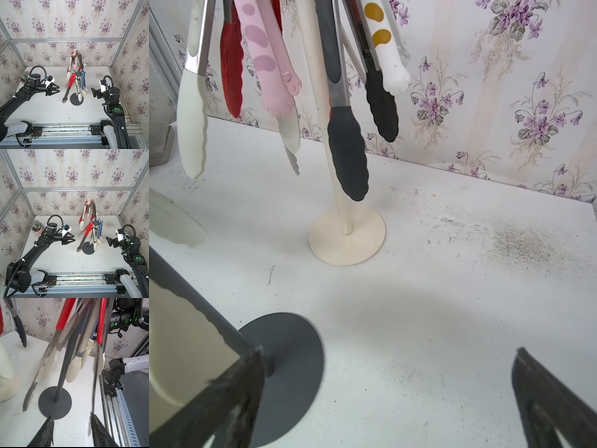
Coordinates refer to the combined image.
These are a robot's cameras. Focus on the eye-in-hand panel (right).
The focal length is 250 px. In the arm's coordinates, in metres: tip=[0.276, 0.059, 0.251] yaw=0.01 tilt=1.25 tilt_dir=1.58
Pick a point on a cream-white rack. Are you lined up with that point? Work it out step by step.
Cream-white rack: pixel (347, 240)
Spot straight below the gripper: (380, 447)
Gap right in the picture ≈ -0.064 m
Gap up in the picture ≈ 0.264 m
Picture right, in the arm's axes = (cos(yaw), sin(yaw)) = (cos(0.01), sin(0.01)) = (1.000, 0.010)
Picture up, in the arm's axes = (-sin(yaw), cos(yaw)) = (-0.010, 1.000)
Move = gap right * picture right + gap up * picture up = -0.064 * (1.000, 0.010) + 0.264 * (-0.010, 1.000) = (-0.067, 0.263) m
Goal = tip + move = (0.276, 0.059) + (-0.067, 0.263) = (0.209, 0.322) m
Distance to move = sqrt((-0.067)^2 + 0.263^2) = 0.271 m
Lined up (within 0.02 m)? 0.271 >= 0.02, so no
